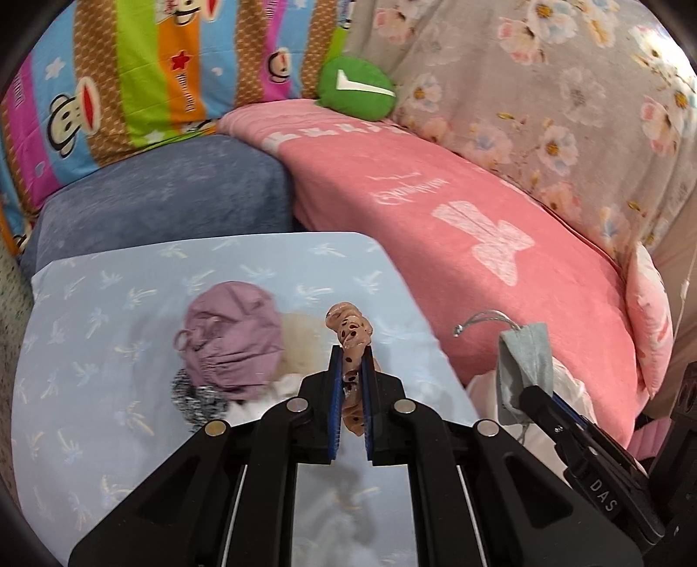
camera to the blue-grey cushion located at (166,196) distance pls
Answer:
approx. 18.3 inches
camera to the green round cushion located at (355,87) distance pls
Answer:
approx. 36.0 inches
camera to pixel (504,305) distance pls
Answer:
approx. 15.8 inches
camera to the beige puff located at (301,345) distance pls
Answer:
approx. 9.6 inches
